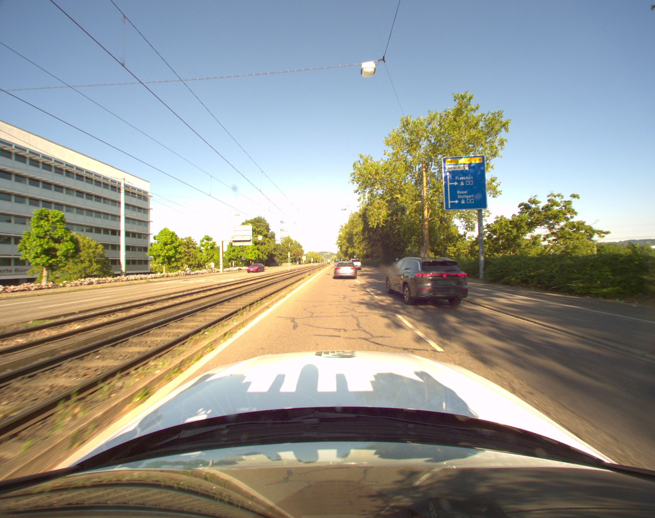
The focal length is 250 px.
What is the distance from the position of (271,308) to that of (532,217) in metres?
24.9

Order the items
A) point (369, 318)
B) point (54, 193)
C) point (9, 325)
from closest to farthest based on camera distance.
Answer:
point (369, 318) < point (9, 325) < point (54, 193)

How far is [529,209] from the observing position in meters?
21.8

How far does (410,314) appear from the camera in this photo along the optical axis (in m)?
6.94

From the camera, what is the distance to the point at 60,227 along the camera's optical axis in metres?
21.4

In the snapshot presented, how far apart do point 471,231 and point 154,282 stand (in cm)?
3427

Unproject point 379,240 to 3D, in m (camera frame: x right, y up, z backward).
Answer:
(8.27, 2.95, -42.87)

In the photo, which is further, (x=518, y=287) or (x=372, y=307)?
(x=518, y=287)

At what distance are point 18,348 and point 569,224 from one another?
97.1 feet

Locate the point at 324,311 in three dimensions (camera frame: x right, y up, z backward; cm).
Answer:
(-22, -161, -746)

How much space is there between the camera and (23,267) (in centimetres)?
4084

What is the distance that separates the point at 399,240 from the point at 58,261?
35949 mm

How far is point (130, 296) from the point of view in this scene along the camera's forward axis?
1380cm

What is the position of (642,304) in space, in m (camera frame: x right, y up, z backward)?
(9.28, -1.39, -7.32)

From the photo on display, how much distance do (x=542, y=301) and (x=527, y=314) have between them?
240 centimetres

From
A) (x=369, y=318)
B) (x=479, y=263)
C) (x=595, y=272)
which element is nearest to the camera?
(x=369, y=318)

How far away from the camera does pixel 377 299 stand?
9.53 m

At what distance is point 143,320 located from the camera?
22.7 ft

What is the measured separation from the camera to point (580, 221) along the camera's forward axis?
65.5ft

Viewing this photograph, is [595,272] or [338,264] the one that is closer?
[595,272]

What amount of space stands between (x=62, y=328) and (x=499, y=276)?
17.9 m

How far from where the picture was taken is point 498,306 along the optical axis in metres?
7.78
